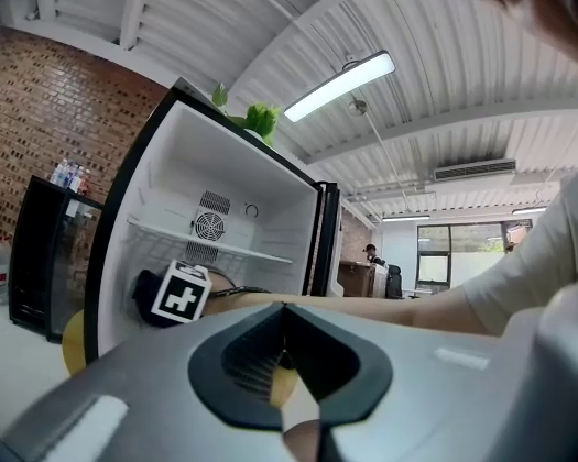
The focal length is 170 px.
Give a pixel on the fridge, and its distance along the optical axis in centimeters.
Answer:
[203,198], 41.6 centimeters

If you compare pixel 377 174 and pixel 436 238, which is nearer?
pixel 377 174

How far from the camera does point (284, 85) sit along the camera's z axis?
1.552 metres

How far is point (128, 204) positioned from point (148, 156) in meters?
0.071

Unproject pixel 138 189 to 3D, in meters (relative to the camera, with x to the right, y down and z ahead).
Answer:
(-0.220, -0.059, 0.189)

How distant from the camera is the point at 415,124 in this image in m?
1.605

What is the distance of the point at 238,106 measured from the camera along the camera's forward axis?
1854 millimetres

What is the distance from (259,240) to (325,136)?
2.402 meters

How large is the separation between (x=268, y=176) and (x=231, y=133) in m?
0.143

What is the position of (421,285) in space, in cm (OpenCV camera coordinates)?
(323.1, 136.0, 343.3)

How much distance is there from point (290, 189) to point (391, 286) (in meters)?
2.837

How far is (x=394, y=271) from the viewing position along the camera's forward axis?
8.504 feet

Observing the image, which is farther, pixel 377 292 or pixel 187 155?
pixel 377 292

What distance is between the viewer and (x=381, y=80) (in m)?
1.265

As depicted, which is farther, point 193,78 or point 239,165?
point 193,78

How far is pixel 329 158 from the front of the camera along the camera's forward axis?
2.544m

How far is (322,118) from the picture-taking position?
1.978 m

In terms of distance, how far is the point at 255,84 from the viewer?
156.2cm
